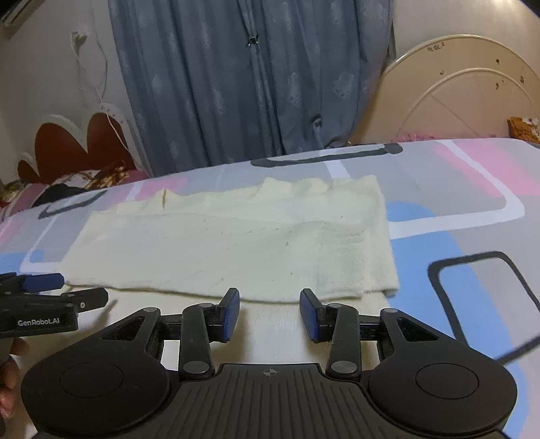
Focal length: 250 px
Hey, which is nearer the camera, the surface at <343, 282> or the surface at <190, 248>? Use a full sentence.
Between the surface at <190, 248> and the surface at <343, 282>, the nearer to the camera turns out to be the surface at <343, 282>.

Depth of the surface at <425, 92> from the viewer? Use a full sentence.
The distance from the camera to the surface at <425, 92> is 957 mm.

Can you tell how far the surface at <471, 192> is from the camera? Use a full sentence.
In camera coordinates, the surface at <471, 192> has a depth of 241 mm.

